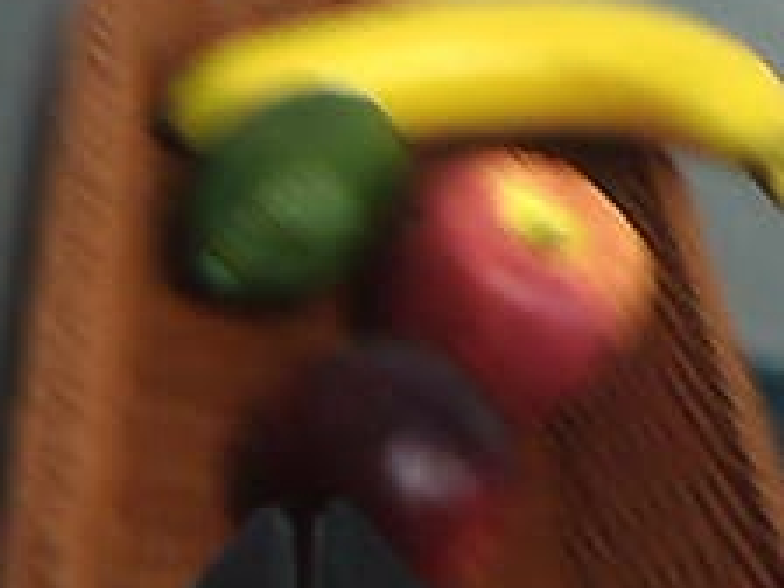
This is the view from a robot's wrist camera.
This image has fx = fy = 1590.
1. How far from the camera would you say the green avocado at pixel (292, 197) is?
~42 centimetres
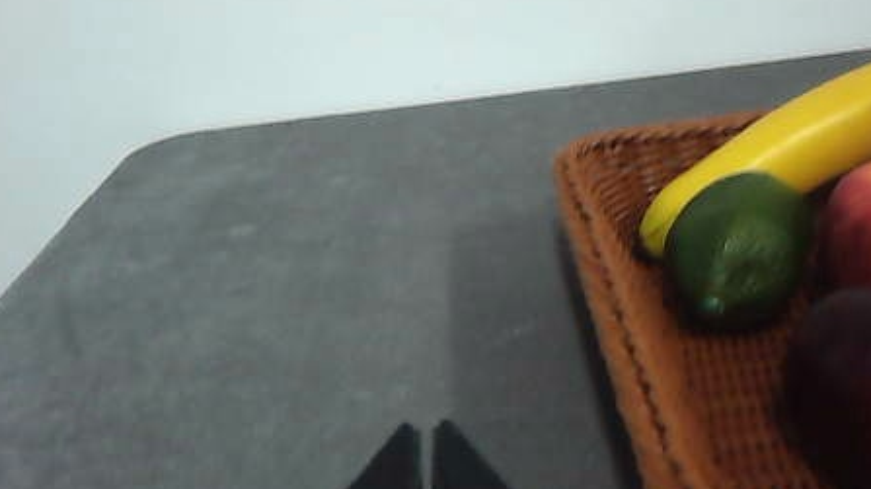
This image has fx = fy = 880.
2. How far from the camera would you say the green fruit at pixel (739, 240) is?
~35 centimetres
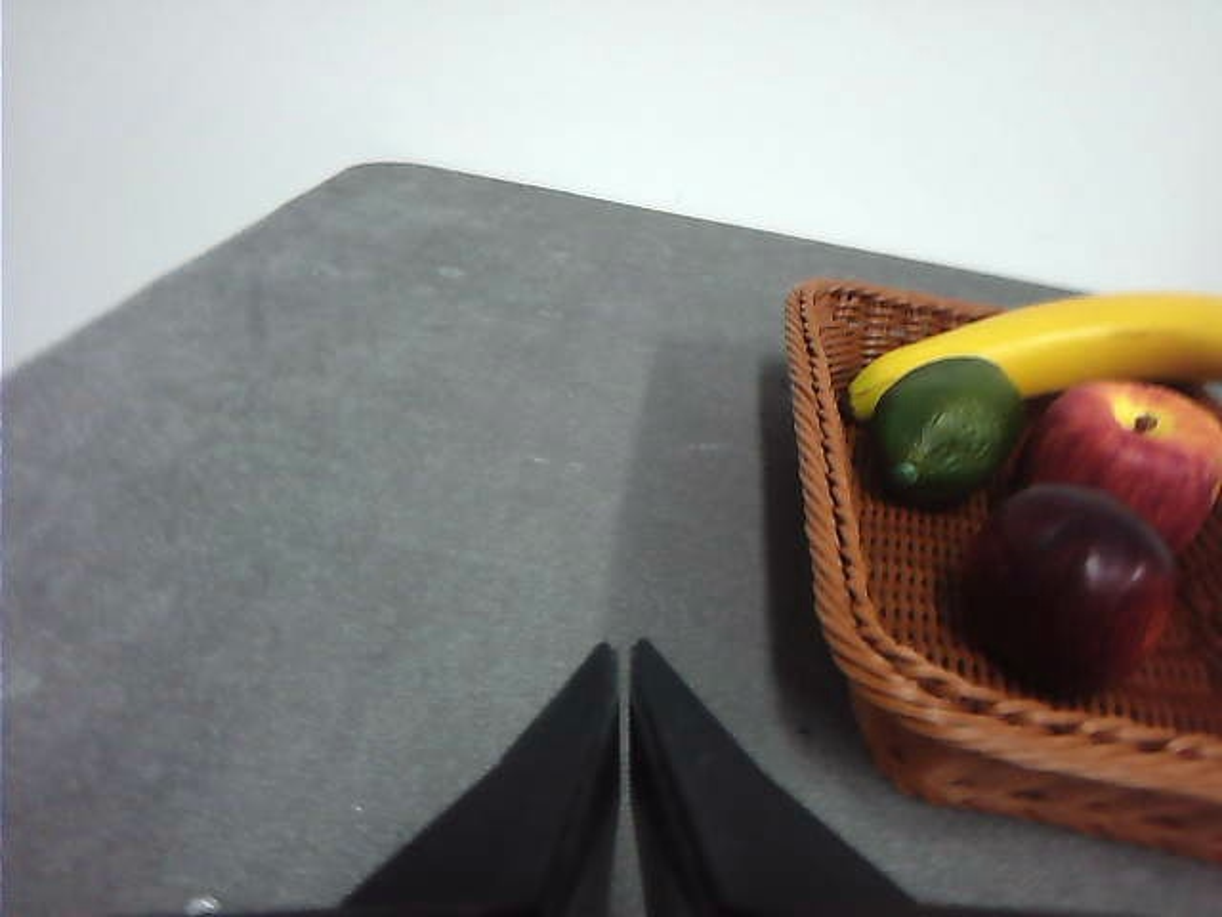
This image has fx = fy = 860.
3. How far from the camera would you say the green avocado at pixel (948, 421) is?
~35 centimetres
